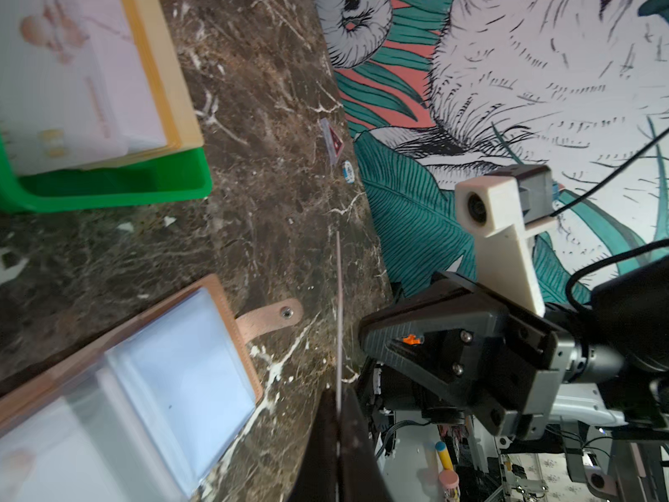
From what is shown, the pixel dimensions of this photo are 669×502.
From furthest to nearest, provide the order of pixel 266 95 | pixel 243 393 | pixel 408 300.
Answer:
pixel 266 95, pixel 243 393, pixel 408 300

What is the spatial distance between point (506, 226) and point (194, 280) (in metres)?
0.208

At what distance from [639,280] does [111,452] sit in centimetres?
30.7

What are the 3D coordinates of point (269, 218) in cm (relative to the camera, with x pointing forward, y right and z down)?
(29.4, -6.9, -3.3)

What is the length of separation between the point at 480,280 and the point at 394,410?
11.42 inches

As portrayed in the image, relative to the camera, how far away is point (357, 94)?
643 millimetres

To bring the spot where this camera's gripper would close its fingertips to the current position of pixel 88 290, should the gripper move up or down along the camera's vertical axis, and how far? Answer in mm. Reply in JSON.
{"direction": "up", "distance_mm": 29}

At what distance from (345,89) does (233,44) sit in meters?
0.410

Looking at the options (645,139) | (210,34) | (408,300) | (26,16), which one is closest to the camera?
(26,16)

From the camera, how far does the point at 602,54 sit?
0.472 m

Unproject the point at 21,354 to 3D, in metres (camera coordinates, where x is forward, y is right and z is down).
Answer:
(0.124, -0.136, 0.042)

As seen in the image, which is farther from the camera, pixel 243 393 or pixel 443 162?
pixel 443 162

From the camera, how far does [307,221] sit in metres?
0.364

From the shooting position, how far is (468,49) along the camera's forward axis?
0.542 metres

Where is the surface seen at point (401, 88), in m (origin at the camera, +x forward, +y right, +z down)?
(0.605, 0.146, -0.334)

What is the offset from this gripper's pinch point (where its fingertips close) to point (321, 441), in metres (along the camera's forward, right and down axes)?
(-0.024, -0.003, -0.004)

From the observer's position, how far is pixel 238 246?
248 millimetres

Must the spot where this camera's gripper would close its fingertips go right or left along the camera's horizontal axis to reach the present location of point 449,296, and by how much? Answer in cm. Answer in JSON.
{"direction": "right", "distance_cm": 7.7}

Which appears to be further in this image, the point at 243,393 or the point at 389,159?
the point at 389,159

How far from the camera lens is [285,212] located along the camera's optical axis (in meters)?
0.322

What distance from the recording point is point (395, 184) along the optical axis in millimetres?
661

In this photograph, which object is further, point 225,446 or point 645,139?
point 645,139

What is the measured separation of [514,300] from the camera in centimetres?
18.7

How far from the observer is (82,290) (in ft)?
0.481

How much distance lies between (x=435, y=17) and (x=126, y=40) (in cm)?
61.1

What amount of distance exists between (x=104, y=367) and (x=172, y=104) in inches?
5.37

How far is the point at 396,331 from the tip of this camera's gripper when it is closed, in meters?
0.086
